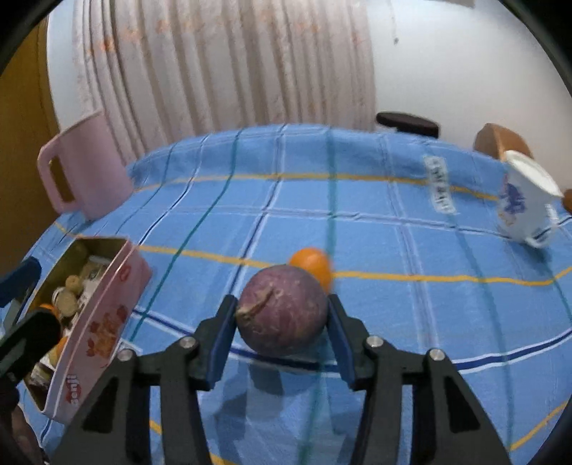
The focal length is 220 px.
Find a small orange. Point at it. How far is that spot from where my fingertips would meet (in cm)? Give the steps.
Where the fingertips would meet: pixel (281, 305), depth ≈ 12.9 cm
Small orange: pixel (310, 259), depth ≈ 15.3 cm
Forward = object depth - fingertip depth = 15.3 - 12.9 = 2.4 cm
Right of the fingertips ≈ 2.1 cm
Down from the fingertips ≈ -2.7 cm
Total distance = sqrt(forward^2 + right^2 + down^2) = sqrt(2.4^2 + 2.1^2 + (-2.7)^2) = 4.2 cm
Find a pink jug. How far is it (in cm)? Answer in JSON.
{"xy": [98, 180], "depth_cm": 31.0}
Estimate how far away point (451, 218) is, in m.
0.205
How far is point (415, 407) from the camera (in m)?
0.052
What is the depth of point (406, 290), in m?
0.150
